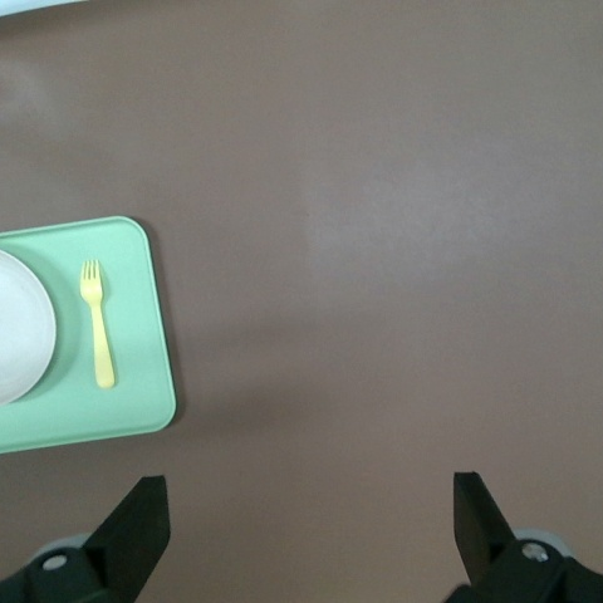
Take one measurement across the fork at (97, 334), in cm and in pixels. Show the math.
Physical size ≈ 15.5 cm
Edge pixels: (88, 262), (104, 387)
Apparent size = √((104 - 88)² + (387 - 262)²) = 126 px
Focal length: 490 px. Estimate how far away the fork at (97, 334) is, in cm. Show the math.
Distance = focal length × physical size / apparent size = 490 × 15.5 / 126 = 60.3 cm
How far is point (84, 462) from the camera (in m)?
0.61
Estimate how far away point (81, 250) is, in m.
0.58
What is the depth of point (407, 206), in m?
0.59
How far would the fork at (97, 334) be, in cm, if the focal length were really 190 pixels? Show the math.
Distance = focal length × physical size / apparent size = 190 × 15.5 / 126 = 23.4 cm
